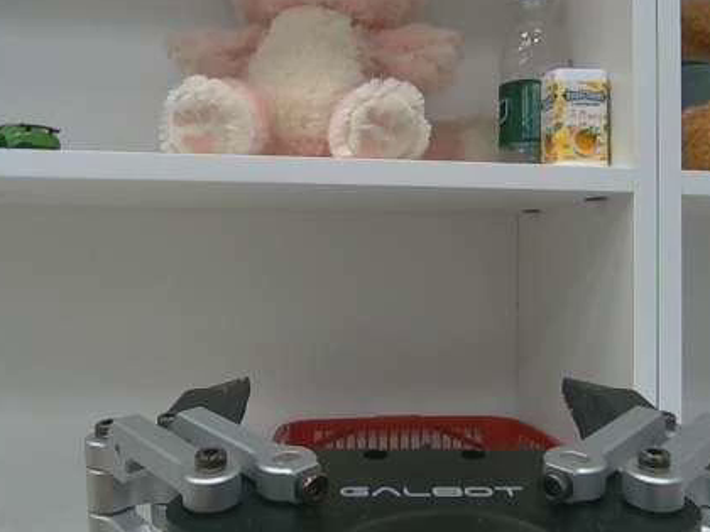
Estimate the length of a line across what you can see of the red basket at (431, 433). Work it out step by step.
True span ≈ 25.2 cm
Edges: (276, 433), (543, 433)
Span in the image = 543 - 276 = 267 px
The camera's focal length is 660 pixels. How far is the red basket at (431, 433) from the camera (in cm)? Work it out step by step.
Depth = focal length · true span / span in the image = 660 · 25.2 / 267 = 62.3 cm
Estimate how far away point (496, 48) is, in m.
0.701
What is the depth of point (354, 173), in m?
0.442
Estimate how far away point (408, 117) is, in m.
0.460
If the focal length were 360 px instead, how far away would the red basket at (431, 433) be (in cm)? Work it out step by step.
Depth = focal length · true span / span in the image = 360 · 25.2 / 267 = 34.0 cm
